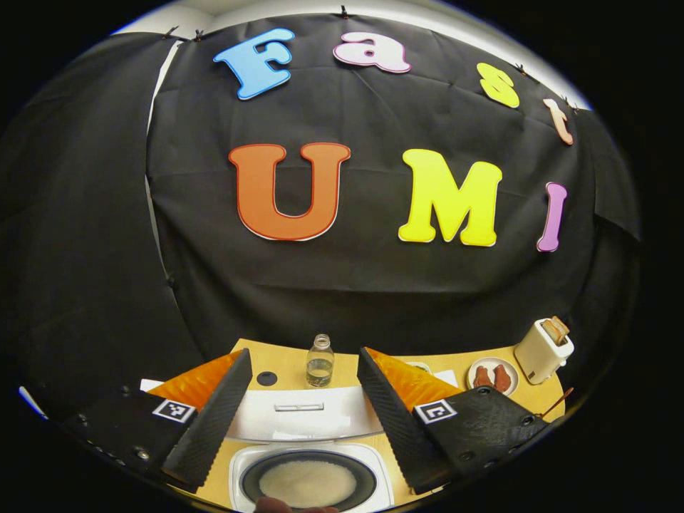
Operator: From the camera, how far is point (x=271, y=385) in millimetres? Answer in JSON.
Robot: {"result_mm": 438}
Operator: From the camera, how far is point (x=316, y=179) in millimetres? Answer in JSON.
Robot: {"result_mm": 540}
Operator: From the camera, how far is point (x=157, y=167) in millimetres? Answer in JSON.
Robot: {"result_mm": 454}
